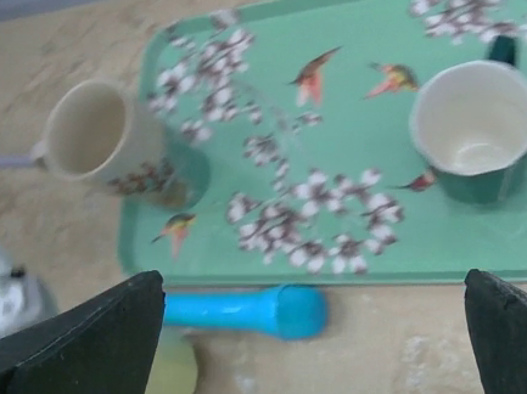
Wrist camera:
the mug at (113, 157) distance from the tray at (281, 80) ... 0.204 metres
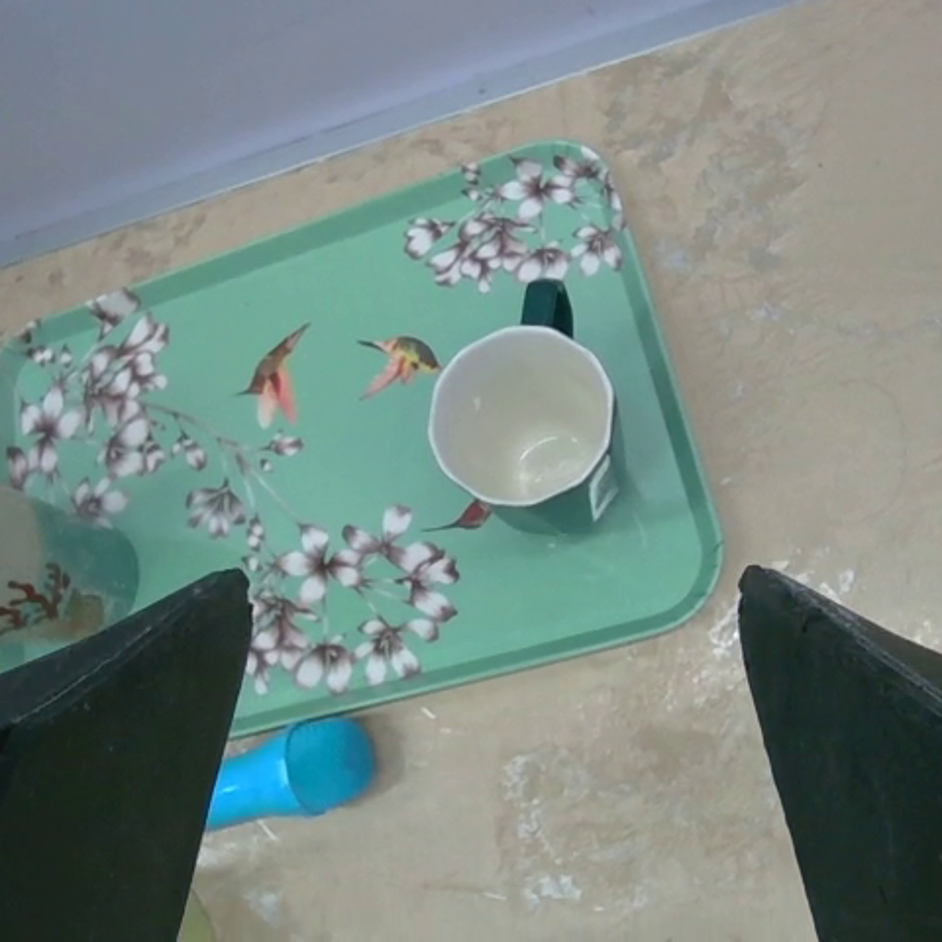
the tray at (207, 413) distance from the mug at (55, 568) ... 0.138 metres
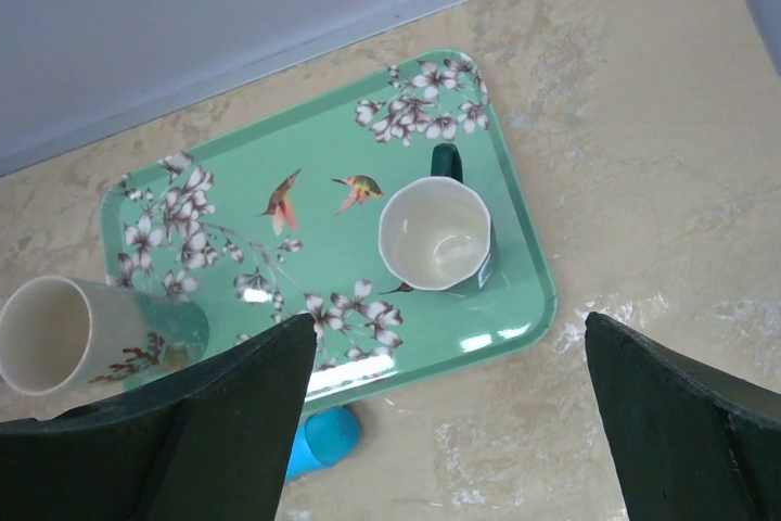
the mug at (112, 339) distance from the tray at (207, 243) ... 0.157 metres
